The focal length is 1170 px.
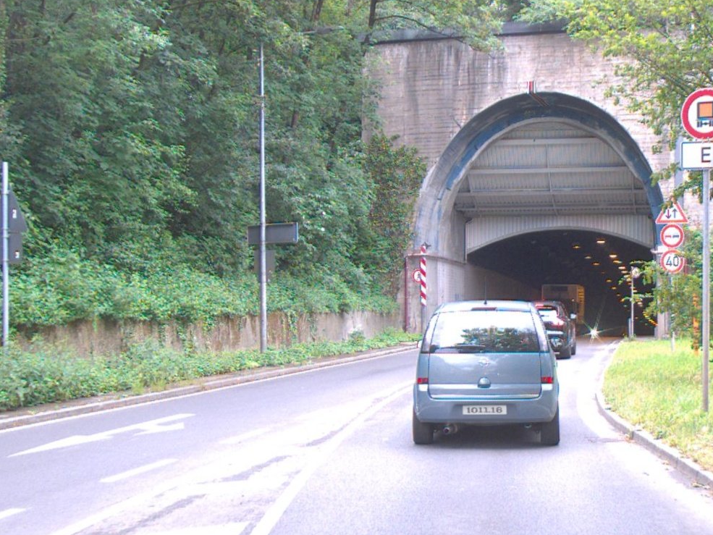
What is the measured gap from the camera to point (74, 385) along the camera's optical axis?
63.0 ft

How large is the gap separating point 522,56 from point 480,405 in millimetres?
39868

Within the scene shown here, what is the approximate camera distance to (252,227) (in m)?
31.7

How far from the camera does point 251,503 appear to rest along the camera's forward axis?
948 cm

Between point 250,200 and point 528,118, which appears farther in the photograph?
point 528,118

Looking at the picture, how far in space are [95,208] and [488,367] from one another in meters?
15.3

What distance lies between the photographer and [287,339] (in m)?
34.8

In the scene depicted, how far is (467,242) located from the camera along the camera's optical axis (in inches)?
2364

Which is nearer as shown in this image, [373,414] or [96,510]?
[96,510]

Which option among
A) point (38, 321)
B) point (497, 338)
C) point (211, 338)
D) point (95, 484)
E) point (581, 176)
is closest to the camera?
point (95, 484)

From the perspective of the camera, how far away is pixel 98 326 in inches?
910

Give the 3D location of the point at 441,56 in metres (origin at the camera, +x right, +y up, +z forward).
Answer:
(3.75, 8.87, 51.62)

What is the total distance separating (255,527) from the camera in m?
8.47

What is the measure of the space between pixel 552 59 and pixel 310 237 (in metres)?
18.3

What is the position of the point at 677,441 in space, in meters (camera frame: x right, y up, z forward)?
(3.33, -1.73, 11.85)

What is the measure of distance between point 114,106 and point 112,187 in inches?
76.4

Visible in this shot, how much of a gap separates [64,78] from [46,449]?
45.4ft

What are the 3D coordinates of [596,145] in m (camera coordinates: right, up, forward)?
(11.10, 5.40, 53.53)

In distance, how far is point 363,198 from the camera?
46.3 metres

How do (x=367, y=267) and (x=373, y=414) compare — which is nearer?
(x=373, y=414)

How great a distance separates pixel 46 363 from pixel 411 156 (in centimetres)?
3463

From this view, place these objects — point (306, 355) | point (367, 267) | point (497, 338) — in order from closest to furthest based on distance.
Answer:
point (497, 338) → point (306, 355) → point (367, 267)

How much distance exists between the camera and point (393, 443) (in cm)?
1344
